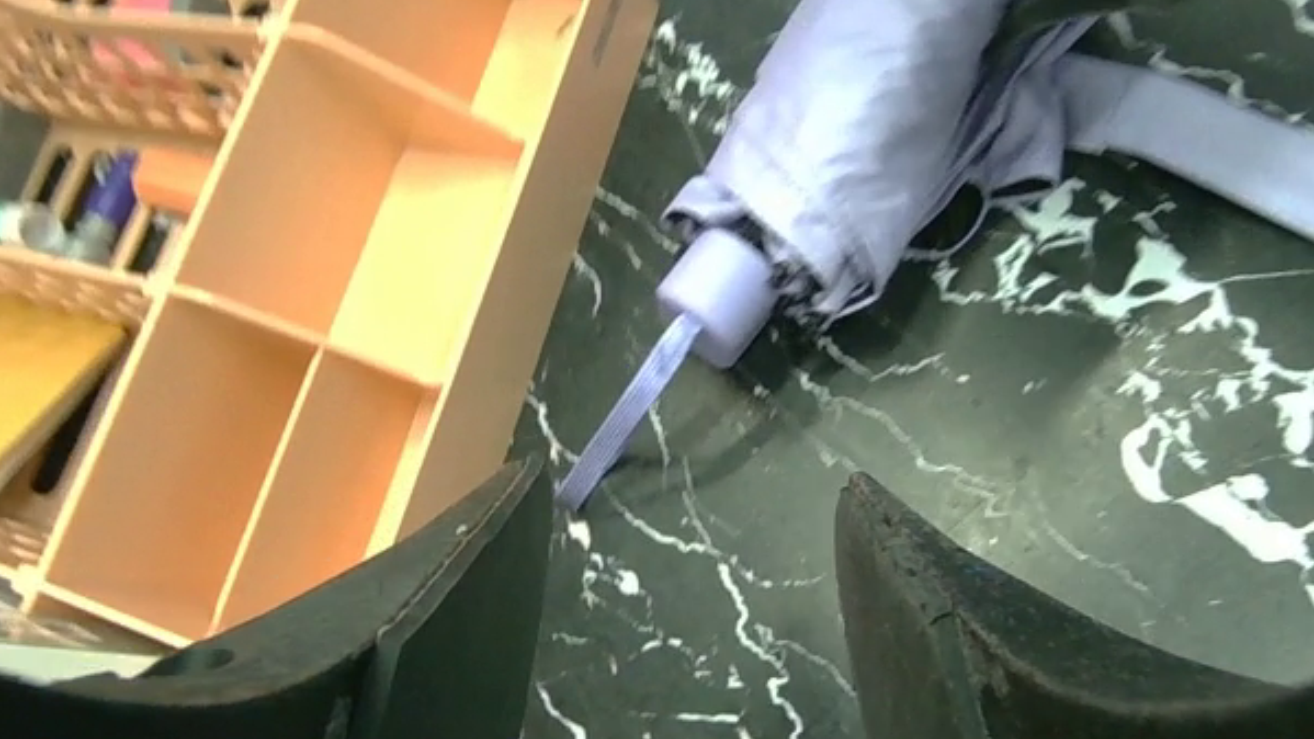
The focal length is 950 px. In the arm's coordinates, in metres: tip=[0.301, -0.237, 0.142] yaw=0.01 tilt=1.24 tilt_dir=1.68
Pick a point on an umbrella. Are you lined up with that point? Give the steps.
Umbrella: at (907, 106)
Where the gripper would land, going straight down: (812, 590)
Gap right in the picture ≈ 0.037 m
Gap up in the picture ≈ 0.113 m
Picture right, in the arm's axes = (cos(yaw), sin(yaw)) = (cos(0.01), sin(0.01)) = (1.000, 0.010)
Picture up, in the arm's axes = (-sin(yaw), cos(yaw)) = (-0.010, 1.000)
Move = gap right × picture right + gap up × picture up = 0.037 × (1.000, 0.010) + 0.113 × (-0.010, 1.000) = (0.036, 0.113) m
Goal = tip + move = (0.301, -0.237) + (0.036, 0.113) = (0.337, -0.124) m
Distance to move = √(0.036² + 0.113²) = 0.119 m
Lined up (within 0.02 m)? 0.119 ≥ 0.02, so no
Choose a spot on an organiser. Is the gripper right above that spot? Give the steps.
Organiser: at (398, 84)
Where the gripper would land, going straight down: (812, 590)
Gap right in the picture ≈ -0.106 m
Gap up in the picture ≈ 0.139 m
Picture right, in the arm's axes = (cos(yaw), sin(yaw)) = (cos(0.01), sin(0.01)) = (1.000, 0.010)
Picture up, in the arm's axes = (-sin(yaw), cos(yaw)) = (-0.010, 1.000)
Move = gap right × picture right + gap up × picture up = -0.106 × (1.000, 0.010) + 0.139 × (-0.010, 1.000) = (-0.107, 0.138) m
Goal = tip + move = (0.301, -0.237) + (-0.107, 0.138) = (0.194, -0.099) m
Distance to move = √((-0.107)² + 0.138²) = 0.175 m
Lined up (within 0.02 m)? 0.175 ≥ 0.02, so no
